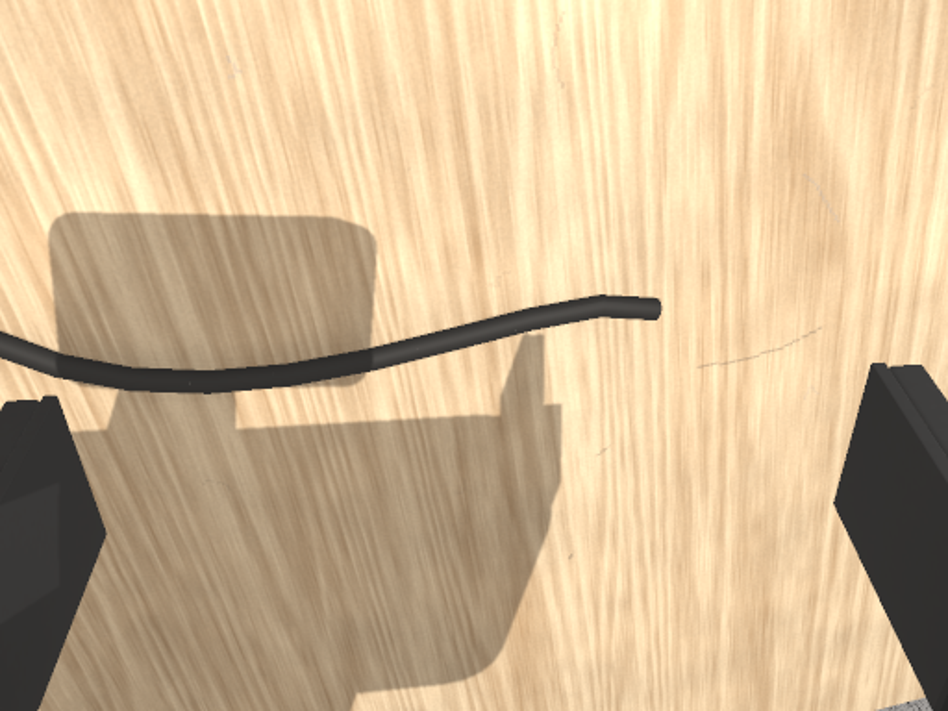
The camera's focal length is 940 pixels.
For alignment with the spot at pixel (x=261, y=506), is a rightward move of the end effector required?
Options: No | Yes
No

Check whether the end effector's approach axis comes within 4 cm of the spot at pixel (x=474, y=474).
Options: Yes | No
No

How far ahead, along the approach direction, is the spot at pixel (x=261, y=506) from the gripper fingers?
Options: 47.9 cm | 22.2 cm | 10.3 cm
10.3 cm

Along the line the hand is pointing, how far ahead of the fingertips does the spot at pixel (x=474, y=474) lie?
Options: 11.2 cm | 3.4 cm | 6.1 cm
11.2 cm

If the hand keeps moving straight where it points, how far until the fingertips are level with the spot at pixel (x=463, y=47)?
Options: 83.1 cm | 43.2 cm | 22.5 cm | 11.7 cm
11.7 cm

